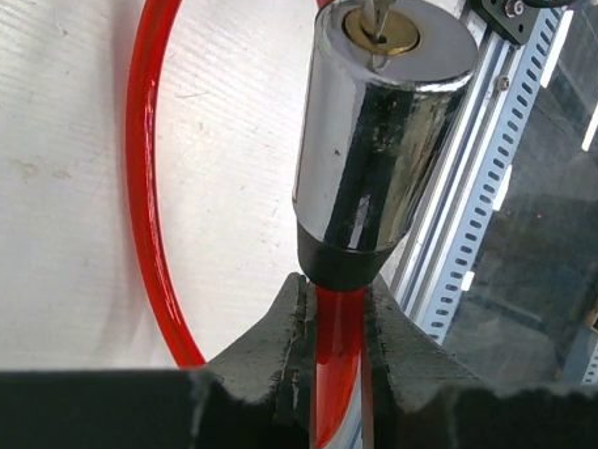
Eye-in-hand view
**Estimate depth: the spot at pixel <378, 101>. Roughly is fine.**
7 cm

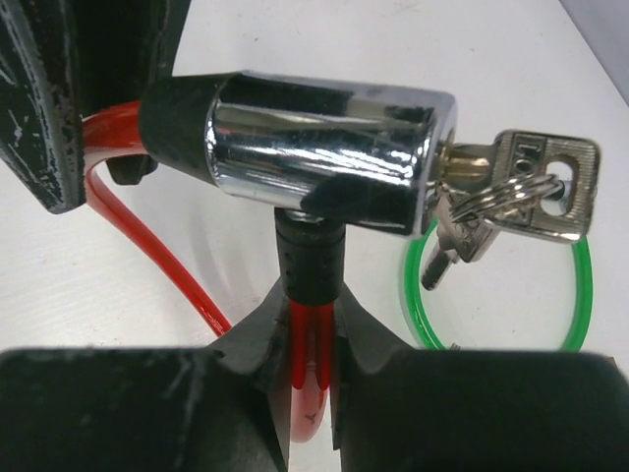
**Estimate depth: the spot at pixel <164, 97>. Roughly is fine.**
8 cm

